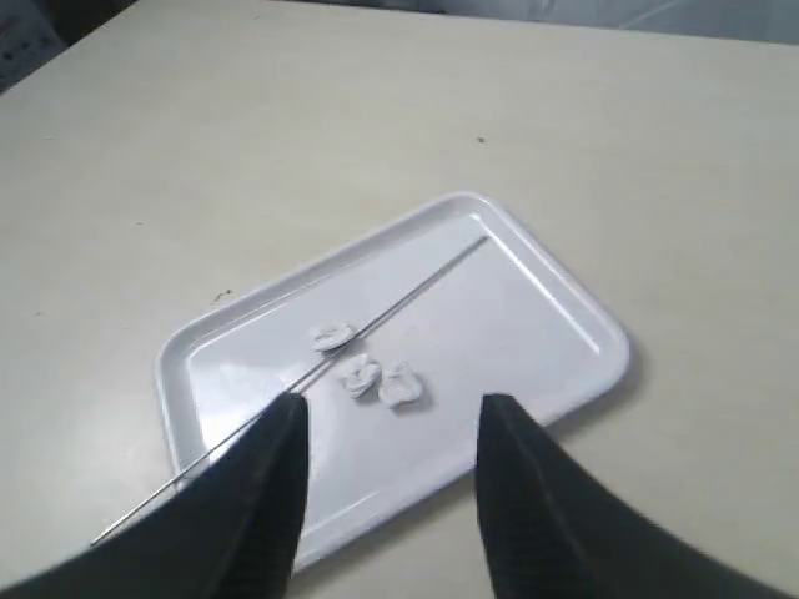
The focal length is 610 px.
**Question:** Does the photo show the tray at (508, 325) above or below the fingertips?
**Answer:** Above.

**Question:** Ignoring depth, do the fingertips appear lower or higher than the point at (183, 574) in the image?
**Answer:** Higher.

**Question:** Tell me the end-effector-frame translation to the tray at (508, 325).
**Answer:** Right: 7.2 cm, down: 9.0 cm, forward: 24.2 cm.

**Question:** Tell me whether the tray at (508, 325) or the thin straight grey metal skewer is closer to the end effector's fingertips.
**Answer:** The tray.

